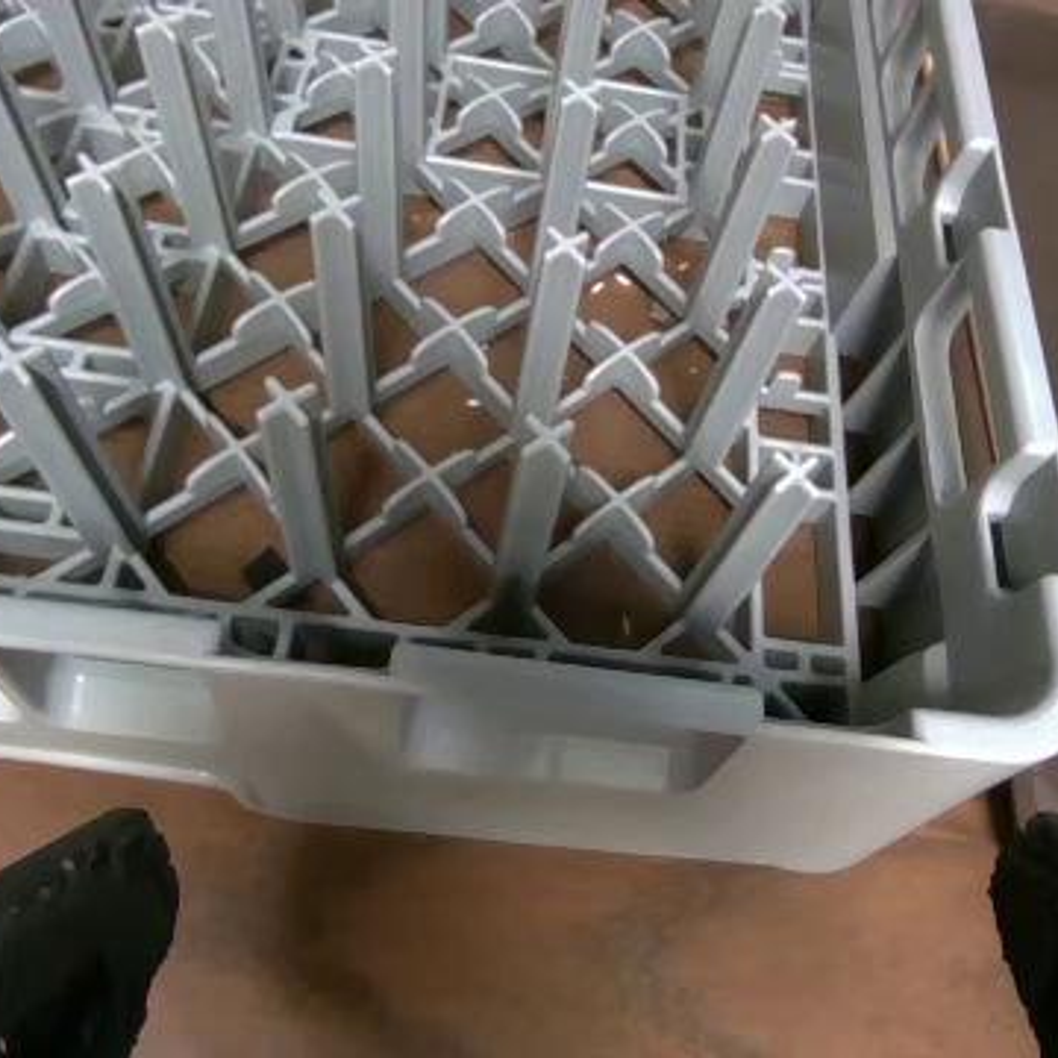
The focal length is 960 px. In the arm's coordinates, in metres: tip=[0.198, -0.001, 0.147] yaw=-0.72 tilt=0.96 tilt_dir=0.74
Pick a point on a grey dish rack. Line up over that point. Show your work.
Grey dish rack: pixel (506, 692)
Where the gripper would land: (468, 969)
Offset right in the picture: about -0.002 m
Offset up in the picture: about 0.038 m
Picture right, in the arm's axes = (cos(yaw), sin(yaw)) = (cos(-0.72), sin(-0.72)) = (0.752, -0.659)
Picture up, in the arm's axes = (-sin(yaw), cos(yaw)) = (0.659, 0.752)
Move = offset right * picture right + offset up * picture up = -0.002 * (0.752, -0.659) + 0.038 * (0.659, 0.752) = (0.024, 0.030) m
New position = tip + move = (0.198, -0.001) + (0.024, 0.030) = (0.222, 0.029) m
Distance to move = sqrt(0.024^2 + 0.030^2) = 0.038 m
Lined up to begin with (within 0.02 m)? 0.038 >= 0.02, so no
